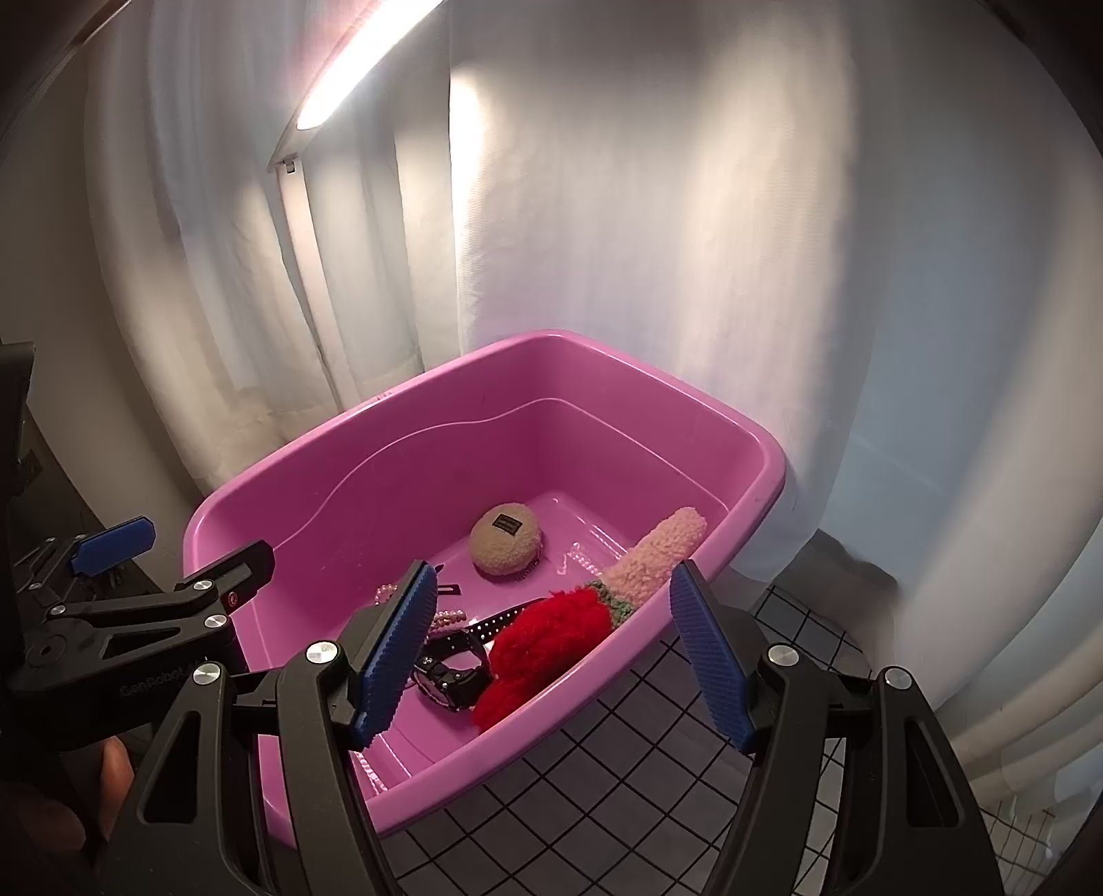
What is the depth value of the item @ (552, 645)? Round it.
~0.16 metres

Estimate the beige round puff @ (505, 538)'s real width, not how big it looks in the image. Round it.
~0.07 metres

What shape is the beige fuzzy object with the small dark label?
It is round, like a slightly flattened ball.

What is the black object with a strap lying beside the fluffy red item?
It looks like a black wristwatch.

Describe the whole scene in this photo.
A pink plastic tub holding a few items, including a fluffy red and pink item, a round beige puff and a black watch, sits on a surface with a black grid pattern. Pale curtains hang behind it, and a bright light bar shines from above. Black gripper arms with blue pads reach in from the bottom and left.

